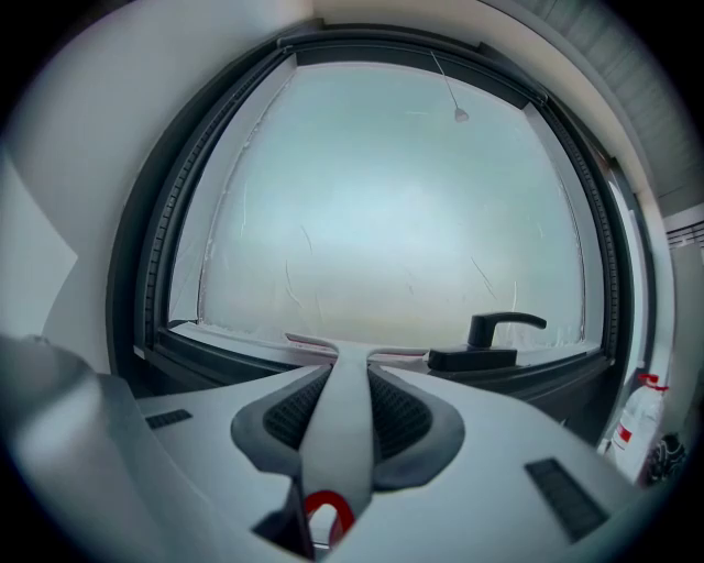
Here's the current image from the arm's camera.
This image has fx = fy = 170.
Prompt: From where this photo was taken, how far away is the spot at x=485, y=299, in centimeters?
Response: ~18.3cm.

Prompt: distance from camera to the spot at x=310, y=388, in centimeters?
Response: ~8.3cm.

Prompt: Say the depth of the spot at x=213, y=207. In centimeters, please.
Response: ~20.8cm.

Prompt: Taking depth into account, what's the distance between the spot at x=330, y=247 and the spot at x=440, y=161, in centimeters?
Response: ~22.5cm.

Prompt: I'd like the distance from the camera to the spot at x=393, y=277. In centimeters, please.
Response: ~19.1cm.

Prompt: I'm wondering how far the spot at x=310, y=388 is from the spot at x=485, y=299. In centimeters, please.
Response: ~22.5cm.

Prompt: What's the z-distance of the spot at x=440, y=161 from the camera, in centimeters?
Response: ~21.0cm.

